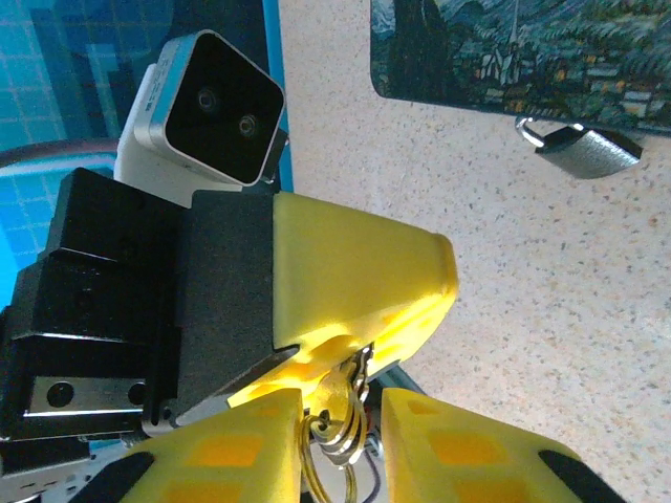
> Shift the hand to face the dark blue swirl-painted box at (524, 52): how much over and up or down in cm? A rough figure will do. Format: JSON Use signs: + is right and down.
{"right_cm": 6, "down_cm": -7}
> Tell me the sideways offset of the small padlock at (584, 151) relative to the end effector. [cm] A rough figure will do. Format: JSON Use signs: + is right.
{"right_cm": 10}
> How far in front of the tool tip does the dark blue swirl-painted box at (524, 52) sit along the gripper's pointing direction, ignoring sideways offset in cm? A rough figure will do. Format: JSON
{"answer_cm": 8}
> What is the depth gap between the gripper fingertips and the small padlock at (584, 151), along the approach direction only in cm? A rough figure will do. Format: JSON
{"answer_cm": 11}
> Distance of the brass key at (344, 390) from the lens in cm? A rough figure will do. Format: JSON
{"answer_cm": 10}
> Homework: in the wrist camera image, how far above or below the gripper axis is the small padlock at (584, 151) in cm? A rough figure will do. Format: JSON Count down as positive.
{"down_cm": -4}
